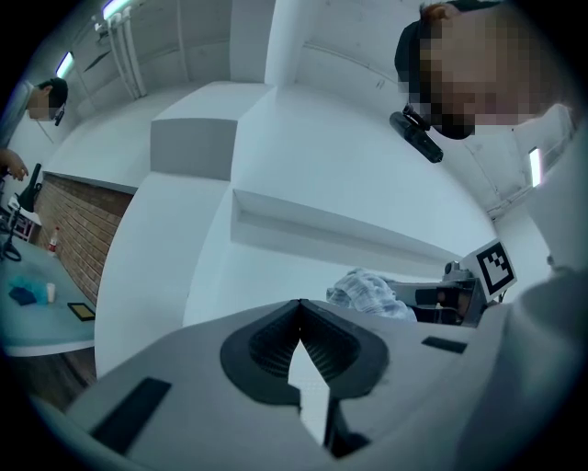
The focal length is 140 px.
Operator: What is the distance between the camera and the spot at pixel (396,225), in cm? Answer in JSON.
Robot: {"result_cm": 54}
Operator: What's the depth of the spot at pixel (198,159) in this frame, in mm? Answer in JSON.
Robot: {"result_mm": 387}
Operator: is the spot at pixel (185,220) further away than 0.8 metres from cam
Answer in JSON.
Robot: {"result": false}
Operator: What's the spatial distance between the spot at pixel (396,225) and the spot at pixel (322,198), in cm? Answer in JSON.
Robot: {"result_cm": 37}
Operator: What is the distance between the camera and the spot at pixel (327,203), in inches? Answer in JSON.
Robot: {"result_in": 20}
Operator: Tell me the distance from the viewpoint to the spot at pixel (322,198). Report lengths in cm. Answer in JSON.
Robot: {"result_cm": 51}
